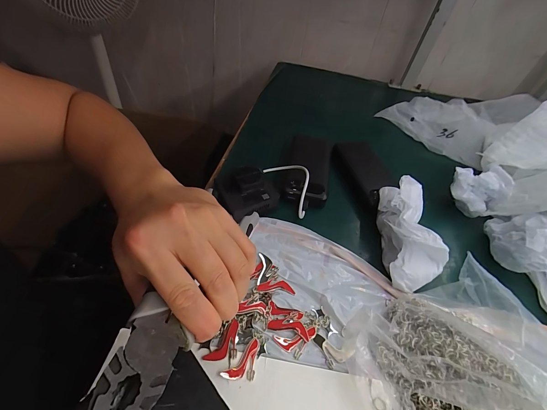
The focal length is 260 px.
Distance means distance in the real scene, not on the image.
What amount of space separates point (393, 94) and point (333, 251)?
2.003 feet

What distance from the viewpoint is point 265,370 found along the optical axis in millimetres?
264

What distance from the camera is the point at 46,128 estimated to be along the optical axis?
0.844 feet

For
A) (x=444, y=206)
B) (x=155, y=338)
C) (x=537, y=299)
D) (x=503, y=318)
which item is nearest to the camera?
(x=155, y=338)

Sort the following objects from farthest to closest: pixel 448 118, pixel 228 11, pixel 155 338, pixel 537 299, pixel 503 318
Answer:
1. pixel 228 11
2. pixel 448 118
3. pixel 537 299
4. pixel 503 318
5. pixel 155 338

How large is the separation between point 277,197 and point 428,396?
274 mm

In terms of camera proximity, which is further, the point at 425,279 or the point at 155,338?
the point at 425,279

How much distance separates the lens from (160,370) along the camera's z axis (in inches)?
5.14

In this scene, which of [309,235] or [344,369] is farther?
[309,235]

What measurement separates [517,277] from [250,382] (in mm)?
389

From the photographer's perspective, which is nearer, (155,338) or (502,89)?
(155,338)

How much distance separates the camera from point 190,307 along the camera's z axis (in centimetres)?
14.6

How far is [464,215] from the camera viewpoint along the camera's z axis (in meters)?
0.435

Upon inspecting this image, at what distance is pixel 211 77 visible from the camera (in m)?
0.951

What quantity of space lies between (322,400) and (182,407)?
0.160m

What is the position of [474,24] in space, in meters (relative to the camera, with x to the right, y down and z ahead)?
(0.487, -0.436, 0.635)

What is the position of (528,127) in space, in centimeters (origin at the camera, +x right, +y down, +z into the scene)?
(41.5, -12.7, 42.8)

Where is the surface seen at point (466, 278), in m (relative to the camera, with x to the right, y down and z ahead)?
(0.235, 0.090, 0.319)

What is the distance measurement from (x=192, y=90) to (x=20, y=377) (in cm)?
96.7

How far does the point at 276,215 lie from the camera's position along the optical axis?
386 mm

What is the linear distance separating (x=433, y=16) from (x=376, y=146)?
339mm

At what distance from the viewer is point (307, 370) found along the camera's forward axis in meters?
0.268

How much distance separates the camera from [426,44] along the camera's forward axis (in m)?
0.648
